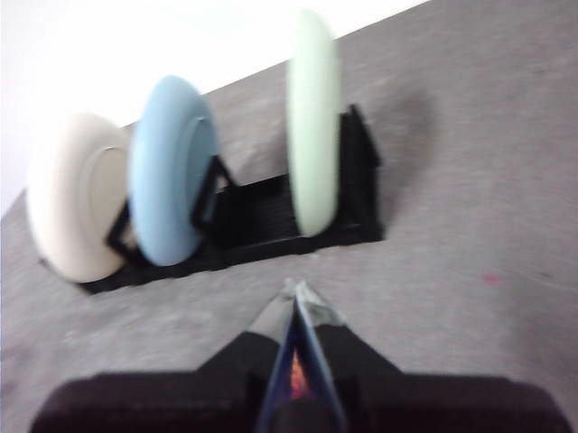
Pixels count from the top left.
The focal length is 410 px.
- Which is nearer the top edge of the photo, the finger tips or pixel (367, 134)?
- Pixel (367, 134)
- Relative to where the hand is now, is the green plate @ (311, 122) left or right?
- Right
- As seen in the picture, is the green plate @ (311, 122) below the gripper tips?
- No
